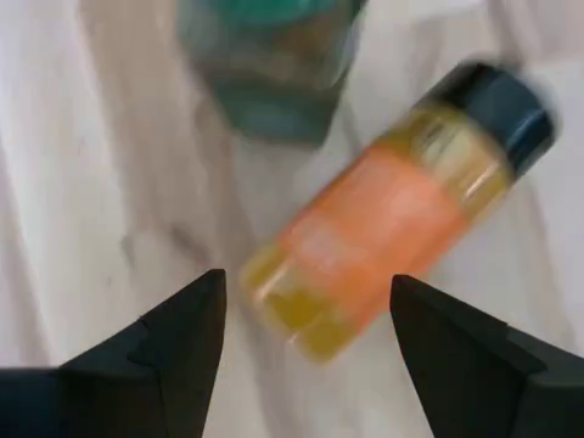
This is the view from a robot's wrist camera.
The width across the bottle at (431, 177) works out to 41 mm.
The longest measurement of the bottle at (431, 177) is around 107 mm.
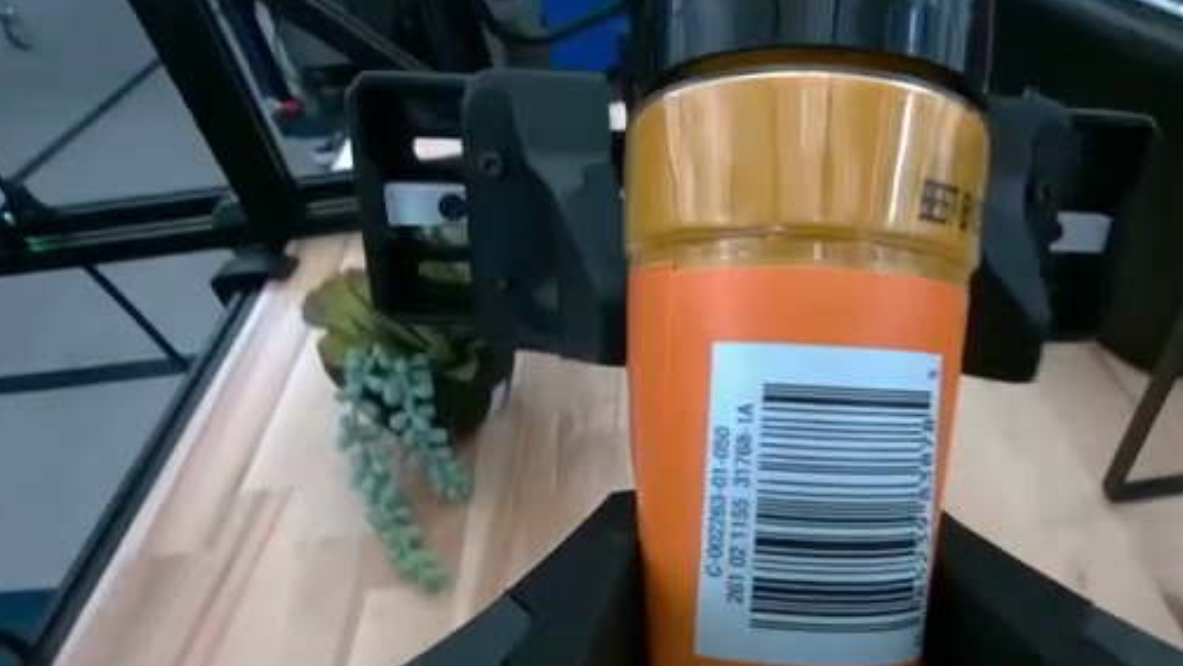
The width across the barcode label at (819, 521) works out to 24 mm.
